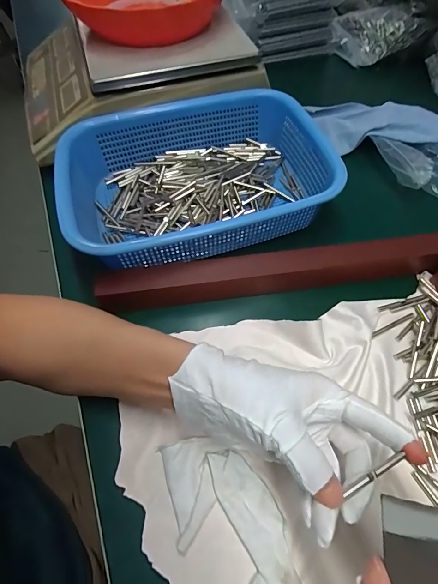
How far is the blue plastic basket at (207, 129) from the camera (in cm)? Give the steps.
Endpoints: (55, 205), (337, 153)
Real size ≈ 32.8 cm
Size in pixels = √((337 − 55)² + (205 − 153)²) = 287 px
Focal length ≈ 330 px
Distance from the camera = focal length × real size ÷ size in pixels = 330 × 32.8 ÷ 287 = 37.7 cm
